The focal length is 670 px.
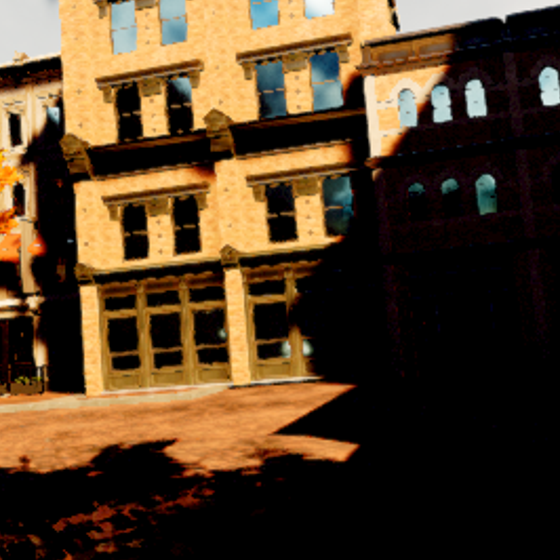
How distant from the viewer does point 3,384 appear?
25643mm

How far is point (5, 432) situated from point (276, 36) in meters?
14.0

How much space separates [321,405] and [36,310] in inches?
668

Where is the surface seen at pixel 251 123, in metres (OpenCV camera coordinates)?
(-0.80, -4.90, 20.70)

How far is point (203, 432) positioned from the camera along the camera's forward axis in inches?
462

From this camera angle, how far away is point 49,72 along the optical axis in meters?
28.2

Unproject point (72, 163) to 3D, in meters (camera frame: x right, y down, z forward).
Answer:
(-6.74, -3.93, 22.53)

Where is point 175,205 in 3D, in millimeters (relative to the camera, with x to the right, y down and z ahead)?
(-3310, -2511, 22132)

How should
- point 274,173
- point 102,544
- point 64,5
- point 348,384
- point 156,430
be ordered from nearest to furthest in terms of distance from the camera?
point 102,544
point 156,430
point 348,384
point 274,173
point 64,5

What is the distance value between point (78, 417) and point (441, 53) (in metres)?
13.8

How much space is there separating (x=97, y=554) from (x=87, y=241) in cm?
1823

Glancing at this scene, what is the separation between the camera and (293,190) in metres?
21.0

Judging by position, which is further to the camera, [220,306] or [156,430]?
[220,306]

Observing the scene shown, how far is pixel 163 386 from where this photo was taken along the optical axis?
71.1ft

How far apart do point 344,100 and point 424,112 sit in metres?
2.70

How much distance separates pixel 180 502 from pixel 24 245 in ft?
74.1

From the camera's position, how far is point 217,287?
21.4 m

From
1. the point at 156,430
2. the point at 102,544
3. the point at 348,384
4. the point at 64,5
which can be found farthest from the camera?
the point at 64,5

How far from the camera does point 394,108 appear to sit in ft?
63.7

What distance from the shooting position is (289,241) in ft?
68.7

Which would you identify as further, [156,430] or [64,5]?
[64,5]

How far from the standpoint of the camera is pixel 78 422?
1549 centimetres
